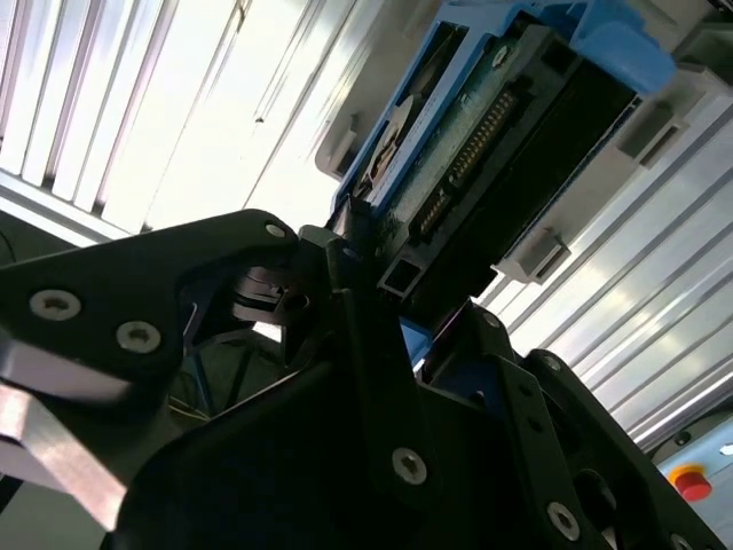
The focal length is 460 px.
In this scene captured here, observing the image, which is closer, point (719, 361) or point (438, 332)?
point (438, 332)

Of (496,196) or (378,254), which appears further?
(378,254)

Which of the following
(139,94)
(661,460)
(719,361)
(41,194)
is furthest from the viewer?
(661,460)

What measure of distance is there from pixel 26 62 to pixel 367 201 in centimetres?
29.5

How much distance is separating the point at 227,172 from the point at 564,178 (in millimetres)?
292

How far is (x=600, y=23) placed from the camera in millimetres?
88

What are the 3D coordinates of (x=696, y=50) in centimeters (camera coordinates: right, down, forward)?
(20.9, -13.9, 28.3)

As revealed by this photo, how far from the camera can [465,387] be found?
114 millimetres

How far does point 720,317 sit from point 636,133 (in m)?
0.217

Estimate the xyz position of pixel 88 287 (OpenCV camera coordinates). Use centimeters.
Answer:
(-4.5, 0.3, 7.4)

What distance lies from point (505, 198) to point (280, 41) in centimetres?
25.2

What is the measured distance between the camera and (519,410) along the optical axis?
3.59 inches

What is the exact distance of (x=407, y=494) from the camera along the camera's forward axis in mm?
63

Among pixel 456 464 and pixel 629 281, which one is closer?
pixel 456 464

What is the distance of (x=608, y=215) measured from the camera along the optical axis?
359 mm

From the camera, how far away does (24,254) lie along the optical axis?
131.1cm

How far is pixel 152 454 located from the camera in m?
0.066

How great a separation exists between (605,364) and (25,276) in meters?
0.475

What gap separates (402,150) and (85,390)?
11.5cm

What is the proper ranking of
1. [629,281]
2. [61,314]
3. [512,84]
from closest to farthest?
1. [61,314]
2. [512,84]
3. [629,281]

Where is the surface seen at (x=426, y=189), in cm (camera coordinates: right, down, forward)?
(1.6, -2.1, 11.6)

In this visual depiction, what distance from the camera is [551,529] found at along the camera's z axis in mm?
68

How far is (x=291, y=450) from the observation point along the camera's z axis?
0.069m
